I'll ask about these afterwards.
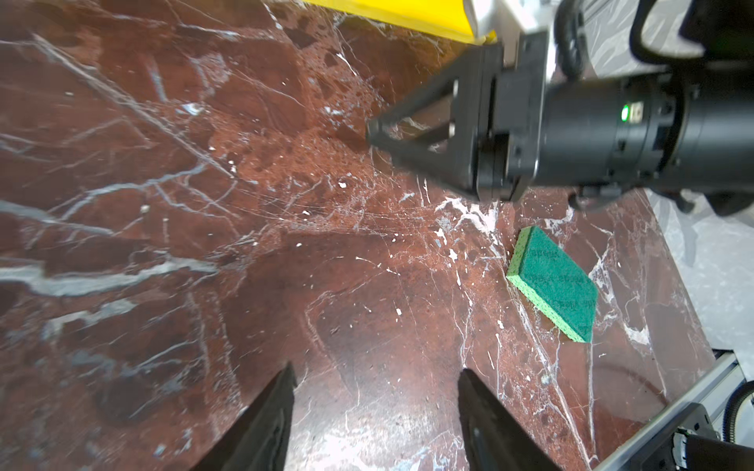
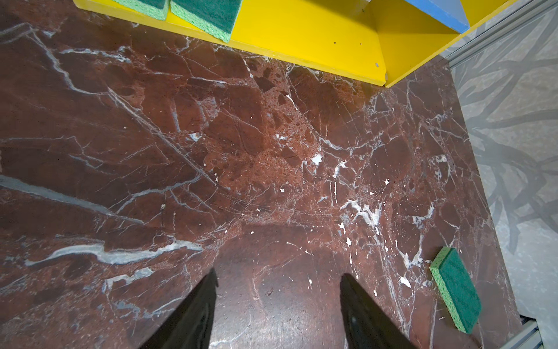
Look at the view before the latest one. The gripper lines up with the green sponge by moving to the right.
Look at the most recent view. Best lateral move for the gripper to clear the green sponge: left.
